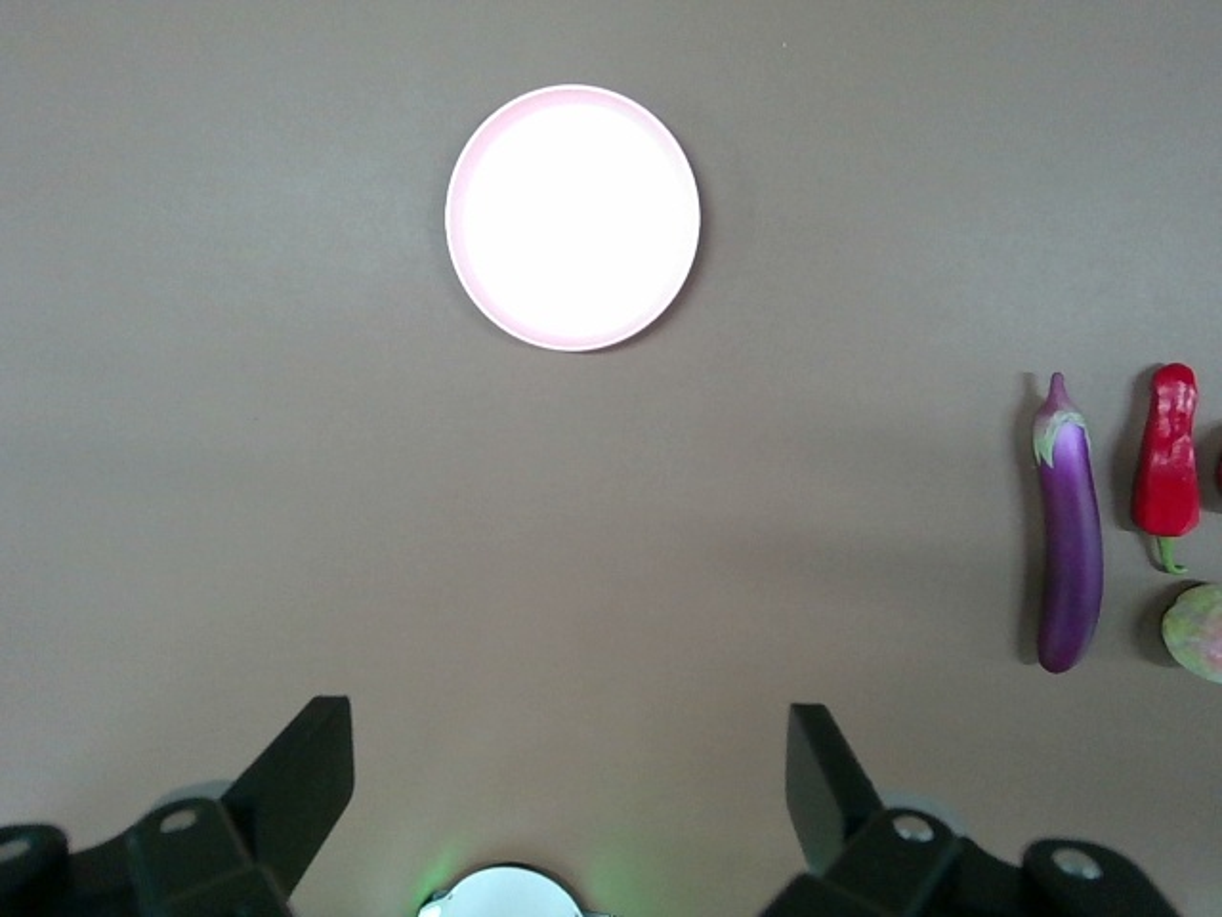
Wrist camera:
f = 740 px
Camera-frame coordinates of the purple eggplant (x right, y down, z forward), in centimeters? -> (34.5, -1.7, 56.9)
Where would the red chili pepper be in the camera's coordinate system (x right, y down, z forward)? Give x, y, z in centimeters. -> (43.2, 2.0, 57.7)
